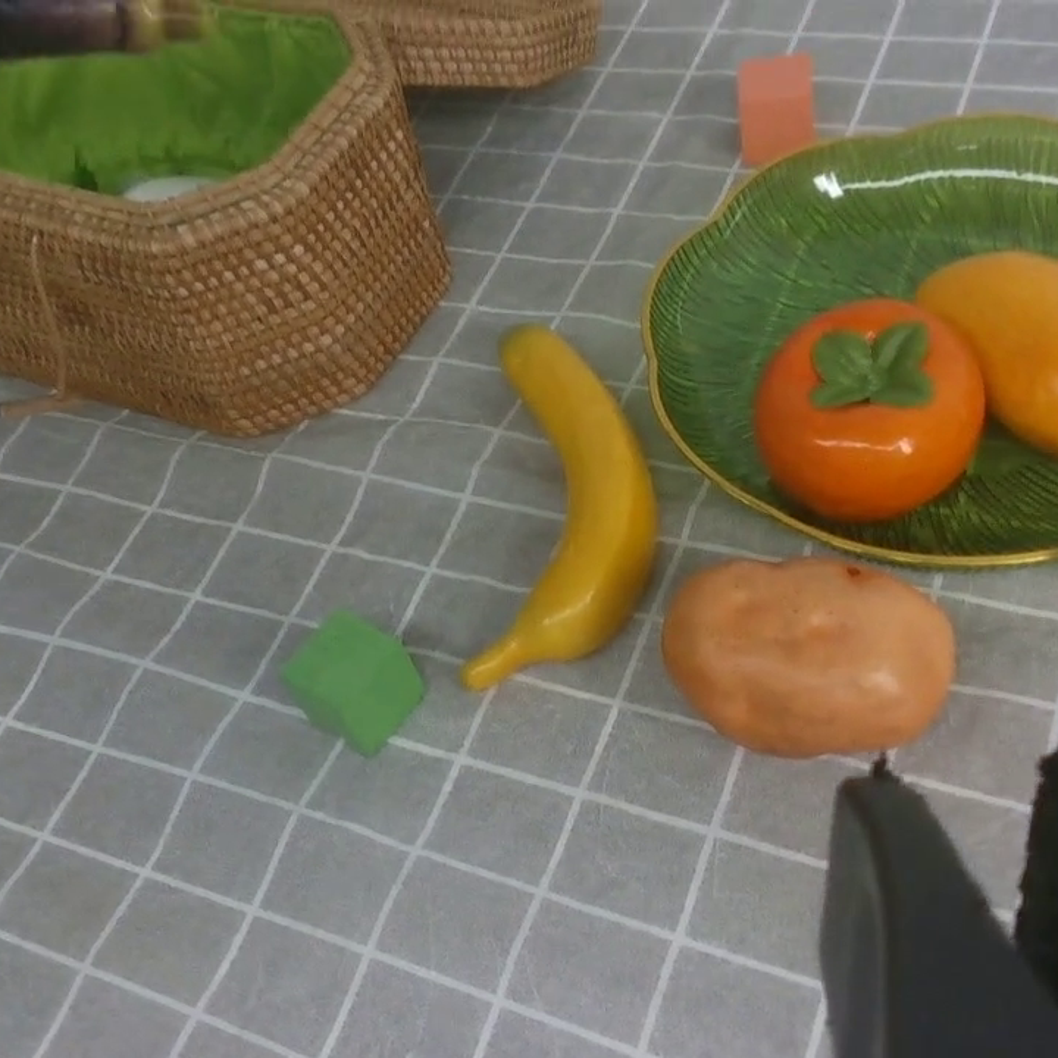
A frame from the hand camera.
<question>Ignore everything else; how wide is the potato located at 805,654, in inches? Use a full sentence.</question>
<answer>Measured across, the potato located at 805,654 comes to 2.6 inches.</answer>
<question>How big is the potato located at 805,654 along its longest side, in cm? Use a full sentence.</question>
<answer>The true length of the potato located at 805,654, not its pixel size, is 9.3 centimeters.</answer>
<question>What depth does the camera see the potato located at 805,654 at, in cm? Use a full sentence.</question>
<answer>The potato located at 805,654 appears at a camera distance of 42.6 centimeters.</answer>
